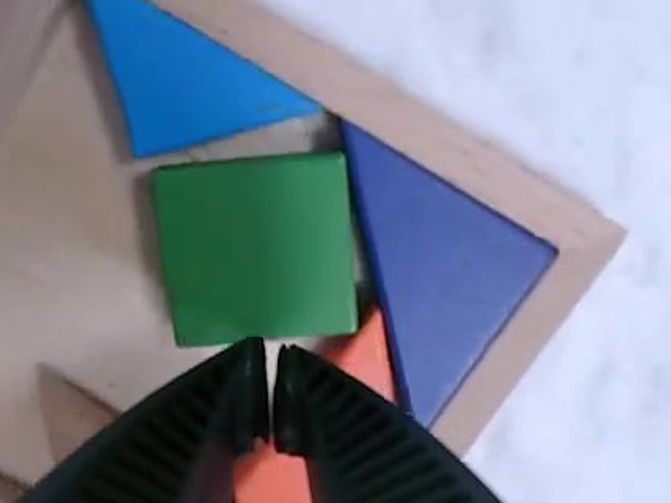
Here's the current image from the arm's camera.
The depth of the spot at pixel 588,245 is 5.3 inches.
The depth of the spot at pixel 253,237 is 5.1 inches.
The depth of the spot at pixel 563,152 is 5.4 inches.
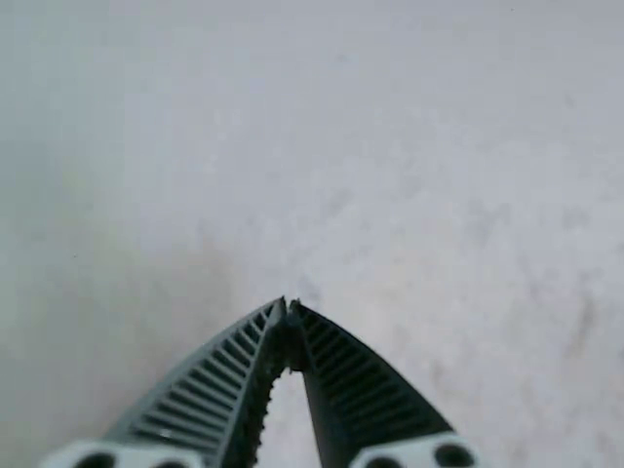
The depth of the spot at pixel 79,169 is 7.8 inches.
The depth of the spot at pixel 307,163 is 8.1 inches.
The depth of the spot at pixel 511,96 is 9.0 inches.
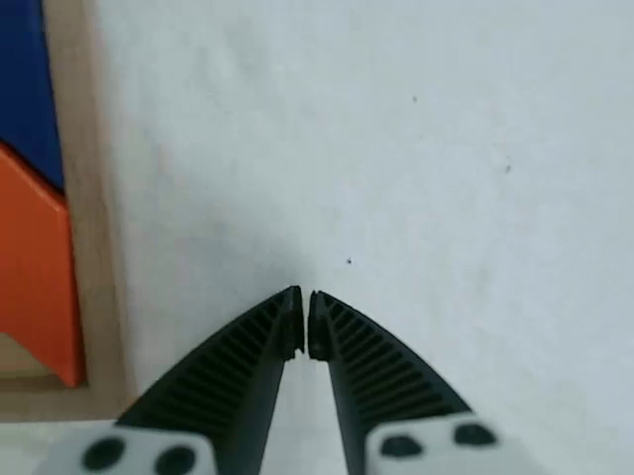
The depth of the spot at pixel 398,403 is 3.4 inches.
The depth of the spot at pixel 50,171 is 4.3 inches.
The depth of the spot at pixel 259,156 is 4.6 inches.
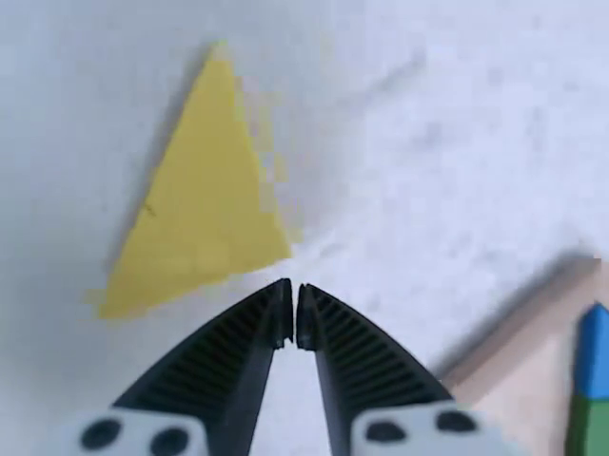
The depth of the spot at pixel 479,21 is 4.8 inches.
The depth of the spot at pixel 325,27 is 4.8 inches.
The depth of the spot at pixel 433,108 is 5.0 inches.
